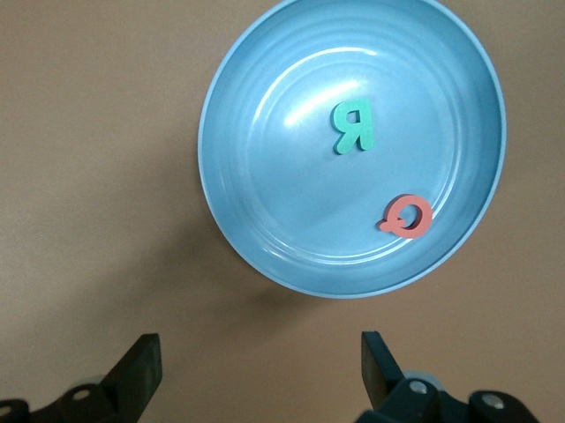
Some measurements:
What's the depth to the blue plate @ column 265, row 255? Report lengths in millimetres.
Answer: 233
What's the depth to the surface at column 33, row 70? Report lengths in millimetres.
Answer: 211
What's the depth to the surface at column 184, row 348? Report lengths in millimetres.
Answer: 266
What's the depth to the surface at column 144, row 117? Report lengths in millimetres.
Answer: 223
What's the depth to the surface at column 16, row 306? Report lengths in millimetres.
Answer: 247
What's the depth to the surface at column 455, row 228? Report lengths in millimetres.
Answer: 239
